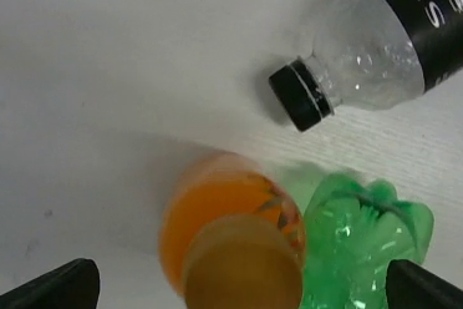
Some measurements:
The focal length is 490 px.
1. gripper right or left of the black cap at [294, 84]?
(a) left
(b) right
(a)
2. In camera-relative terms, what left/right, up/down and forward/back movement carries the black cap at [294, 84] to the position of the green bottle at [360, 228]?
(a) left by 30 mm, down by 65 mm and back by 1 mm
(b) right by 30 mm, up by 65 mm and back by 1 mm
(c) left by 30 mm, up by 65 mm and back by 1 mm
(d) right by 30 mm, down by 65 mm and back by 1 mm
(d)
